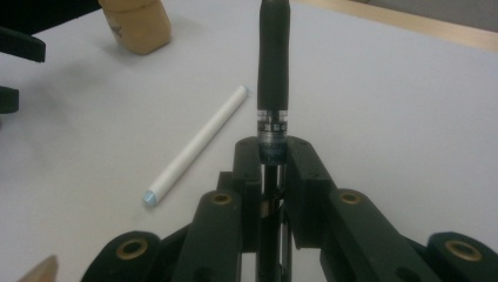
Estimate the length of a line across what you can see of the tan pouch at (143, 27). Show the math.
True span: about 7.3 cm
Edges: (110, 27), (170, 27)
Span in the image = 170 - 110 = 60 px
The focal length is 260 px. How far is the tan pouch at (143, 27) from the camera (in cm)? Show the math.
Distance from the camera = focal length * true span / span in the image = 260 * 7.3 / 60 = 31.6 cm
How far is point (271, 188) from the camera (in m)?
0.086
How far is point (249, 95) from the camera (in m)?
0.265
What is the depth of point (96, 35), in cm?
37.9
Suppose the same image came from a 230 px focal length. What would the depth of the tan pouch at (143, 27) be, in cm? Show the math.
Distance from the camera = focal length * true span / span in the image = 230 * 7.3 / 60 = 28.0 cm
